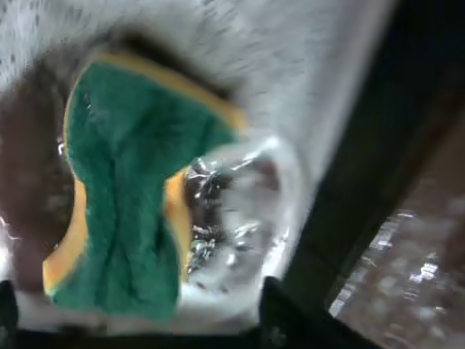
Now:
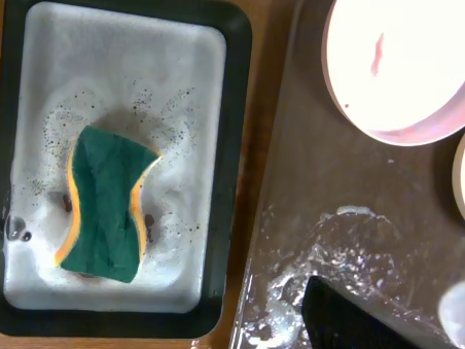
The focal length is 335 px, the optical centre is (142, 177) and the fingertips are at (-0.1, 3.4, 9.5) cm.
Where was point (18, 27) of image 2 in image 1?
out of view
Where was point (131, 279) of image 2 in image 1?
[166, 316]
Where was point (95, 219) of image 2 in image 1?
[110, 229]
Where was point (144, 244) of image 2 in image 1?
[190, 266]
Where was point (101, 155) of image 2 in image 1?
[122, 125]
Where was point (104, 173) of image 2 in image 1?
[128, 159]
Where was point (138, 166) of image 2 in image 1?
[192, 149]
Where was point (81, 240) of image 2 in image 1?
[87, 265]
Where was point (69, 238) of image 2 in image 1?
[69, 251]
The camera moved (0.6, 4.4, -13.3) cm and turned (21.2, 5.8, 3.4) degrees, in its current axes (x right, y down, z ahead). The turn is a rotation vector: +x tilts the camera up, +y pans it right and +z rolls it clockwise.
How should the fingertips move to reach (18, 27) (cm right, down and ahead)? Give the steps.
Same point in image 1: out of view, so can't triangulate
Depth ≈ 26.8 cm
Right of the camera = (x - centre x) · depth / focal length = (18 - 142) · 26.8 / 335 = -9.9 cm
Down from the camera = (y - centre y) · depth / focal length = (27 - 177) · 26.8 / 335 = -12.0 cm
Offset = (right, down, depth) - fingertips = (-9.9, -12.0, 26.8) - (-0.1, 3.4, 9.5) = (-9.8, -15.4, 17.3) cm
Between the fingers? no
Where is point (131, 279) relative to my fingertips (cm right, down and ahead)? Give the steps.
Same point in image 1: (166, 316)
Lens distortion: small
With the camera's turn undone = (166, 316) rotated by (-21.2, -5.8, -3.4) degrees = (148, 495)
Disparity in y = 495 - 279 = 216 px
Pixels from centre = 495 - 177 = 318 px
Depth = (focal length · move down - pixels from centre · move ahead) / disparity = (335 · 4.4 - 318 · (-13.3)) / 216 = (1474 - (-4229.4)) / 216 = 5703.4 / 216 = 26.4 cm
Right of the camera = (x - centre x) · depth / focal length = (131 - 142) · 26.4 / 335 = -0.9 cm
Down from the camera = (y - centre y) · depth / focal length = (279 - 177) · 26.4 / 335 = 8.0 cm
Offset = (right, down, depth) - fingertips = (-0.9, 8.0, 26.4) - (-0.1, 3.4, 9.5) = (-0.8, 4.6, 16.9) cm
Between the fingers? no
